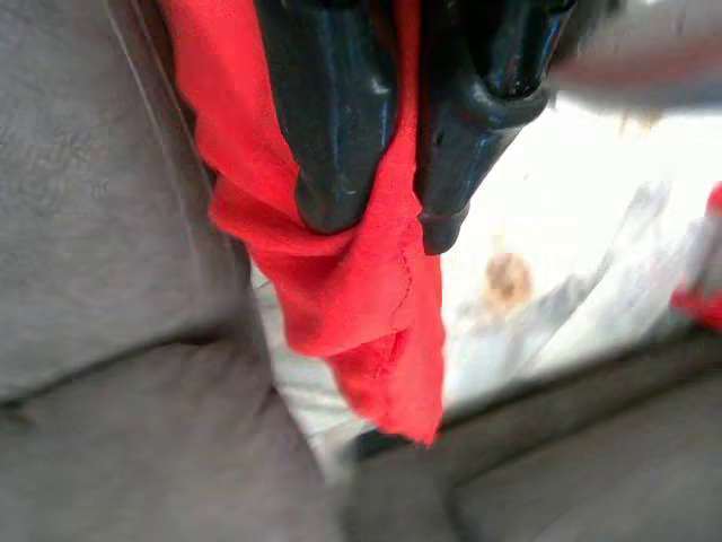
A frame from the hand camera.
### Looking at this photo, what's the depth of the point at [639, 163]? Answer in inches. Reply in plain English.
It's roughly 36.1 inches from the lens.

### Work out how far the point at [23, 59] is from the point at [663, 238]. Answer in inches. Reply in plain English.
Just about 47.5 inches.

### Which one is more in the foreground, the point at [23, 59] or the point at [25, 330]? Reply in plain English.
That would be the point at [23, 59].

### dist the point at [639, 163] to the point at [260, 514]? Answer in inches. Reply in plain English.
~38.4 inches

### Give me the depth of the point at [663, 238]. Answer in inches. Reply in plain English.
About 41.2 inches from the camera.

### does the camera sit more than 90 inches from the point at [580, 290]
no

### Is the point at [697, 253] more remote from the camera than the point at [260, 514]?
yes

